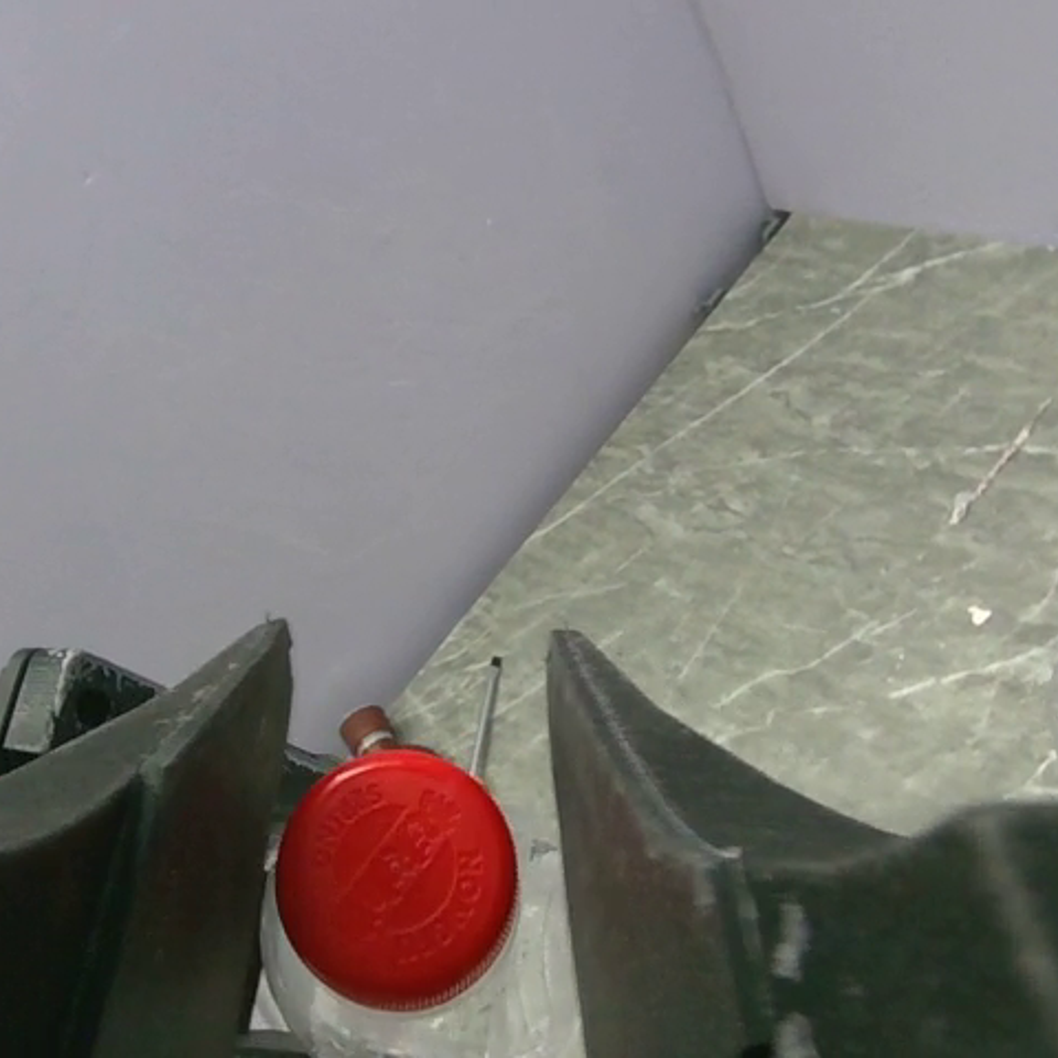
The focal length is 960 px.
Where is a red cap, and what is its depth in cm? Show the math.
Position in the image: (397, 858)
Edge pixels: (276, 879), (514, 879)
Apparent size = 514 - 276 = 238 px
Actual size ≈ 3.0 cm
Distance from the camera = focal length × actual size / apparent size = 960 × 3.0 / 238 = 12.1 cm
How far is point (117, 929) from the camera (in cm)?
7.6
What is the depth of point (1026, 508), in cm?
56.7
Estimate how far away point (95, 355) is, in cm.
57.0
